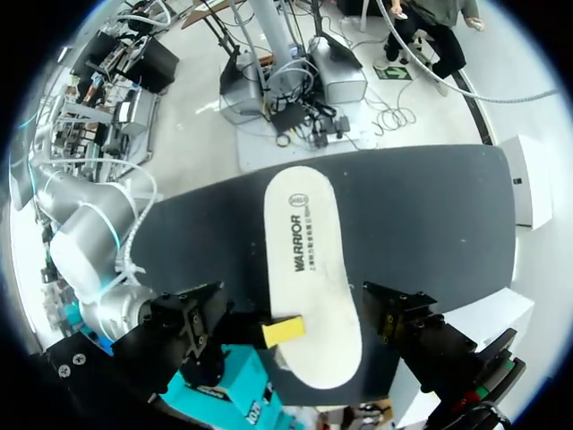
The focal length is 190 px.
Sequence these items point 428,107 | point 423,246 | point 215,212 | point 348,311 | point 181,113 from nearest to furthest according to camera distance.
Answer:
1. point 348,311
2. point 423,246
3. point 215,212
4. point 428,107
5. point 181,113

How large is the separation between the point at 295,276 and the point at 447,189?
35.3cm

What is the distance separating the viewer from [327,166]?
1.090ft

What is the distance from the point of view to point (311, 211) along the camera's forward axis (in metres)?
0.168

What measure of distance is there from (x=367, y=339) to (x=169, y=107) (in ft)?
6.837

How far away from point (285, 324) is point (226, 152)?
1.222m

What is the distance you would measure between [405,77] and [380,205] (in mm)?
1367

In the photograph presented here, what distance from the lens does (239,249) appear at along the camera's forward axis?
1.220 feet

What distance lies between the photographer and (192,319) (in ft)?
0.214

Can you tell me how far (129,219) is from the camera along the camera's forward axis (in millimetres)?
451

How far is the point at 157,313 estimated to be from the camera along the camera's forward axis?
0.193 ft

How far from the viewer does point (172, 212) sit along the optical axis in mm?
406

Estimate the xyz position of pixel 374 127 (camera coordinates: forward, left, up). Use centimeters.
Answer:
(98.5, -50.8, 56.9)

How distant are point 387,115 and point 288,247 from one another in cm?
122.0

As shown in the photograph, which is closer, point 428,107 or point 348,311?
point 348,311

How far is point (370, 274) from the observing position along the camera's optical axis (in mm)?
326

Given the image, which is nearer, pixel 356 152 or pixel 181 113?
pixel 356 152

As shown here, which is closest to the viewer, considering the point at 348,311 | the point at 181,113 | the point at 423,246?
the point at 348,311

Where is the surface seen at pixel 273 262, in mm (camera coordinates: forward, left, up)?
(168, 17, -38)

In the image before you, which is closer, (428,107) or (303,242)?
(303,242)

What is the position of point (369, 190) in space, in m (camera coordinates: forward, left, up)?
(0.320, -0.140, 0.054)

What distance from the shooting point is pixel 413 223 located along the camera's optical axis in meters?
0.306

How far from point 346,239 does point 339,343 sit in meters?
0.202
